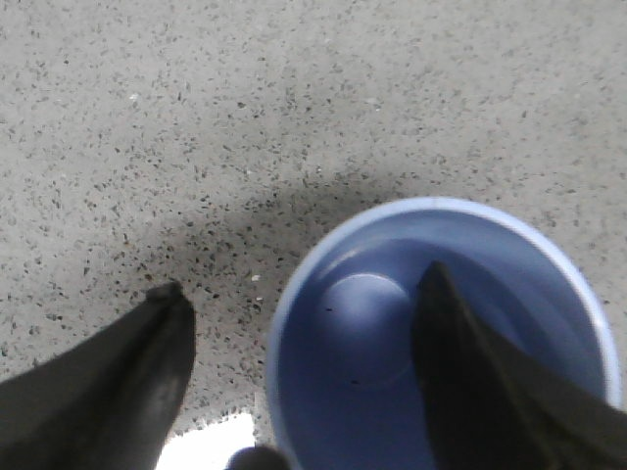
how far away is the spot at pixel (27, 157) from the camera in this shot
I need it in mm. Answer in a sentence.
The spot at pixel (27, 157) is at a depth of 215 millimeters.
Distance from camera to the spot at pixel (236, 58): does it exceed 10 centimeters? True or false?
true
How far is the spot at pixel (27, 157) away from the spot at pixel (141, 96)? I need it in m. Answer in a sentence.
The distance from the spot at pixel (27, 157) to the spot at pixel (141, 96) is 0.056 meters.
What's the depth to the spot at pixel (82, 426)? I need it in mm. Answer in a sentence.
From the viewpoint of this photo, the spot at pixel (82, 426) is 70 millimeters away.
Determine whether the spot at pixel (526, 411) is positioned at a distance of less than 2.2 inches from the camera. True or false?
false
